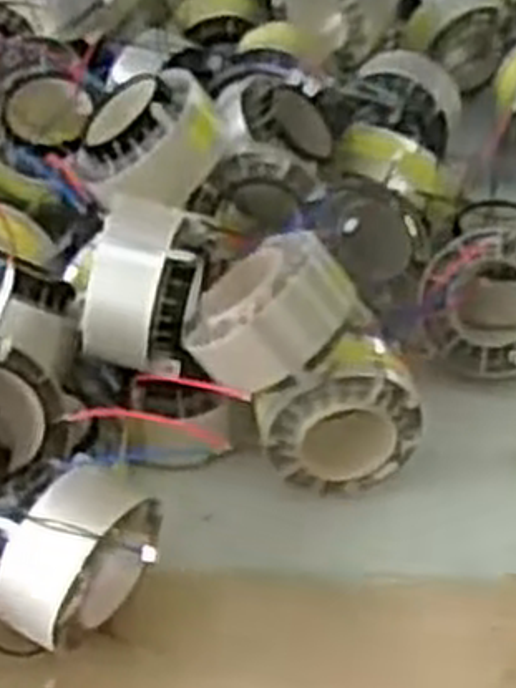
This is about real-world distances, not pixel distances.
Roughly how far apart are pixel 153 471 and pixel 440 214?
217 mm

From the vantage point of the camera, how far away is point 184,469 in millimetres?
539

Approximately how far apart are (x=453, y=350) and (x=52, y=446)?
0.209 m

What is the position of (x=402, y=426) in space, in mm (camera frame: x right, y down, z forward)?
(59, 34, 516)

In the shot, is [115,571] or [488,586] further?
[488,586]

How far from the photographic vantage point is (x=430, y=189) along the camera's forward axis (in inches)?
25.70

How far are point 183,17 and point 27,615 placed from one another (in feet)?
1.469

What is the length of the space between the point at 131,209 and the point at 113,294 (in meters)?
0.039

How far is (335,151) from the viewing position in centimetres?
65.9

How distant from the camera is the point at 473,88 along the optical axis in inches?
31.31

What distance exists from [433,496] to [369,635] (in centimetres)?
7.6

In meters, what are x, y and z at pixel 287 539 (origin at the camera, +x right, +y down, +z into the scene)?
(0.013, 0.082, 0.521)

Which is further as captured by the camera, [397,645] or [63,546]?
[397,645]

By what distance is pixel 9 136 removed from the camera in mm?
600

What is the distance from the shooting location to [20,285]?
503 millimetres

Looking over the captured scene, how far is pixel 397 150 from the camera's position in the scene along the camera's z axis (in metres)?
0.655

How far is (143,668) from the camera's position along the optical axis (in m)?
0.465

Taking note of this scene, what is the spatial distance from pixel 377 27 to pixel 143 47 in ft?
0.434

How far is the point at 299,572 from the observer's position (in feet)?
1.671

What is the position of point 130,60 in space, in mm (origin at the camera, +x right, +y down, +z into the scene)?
(-73, -159, 735)
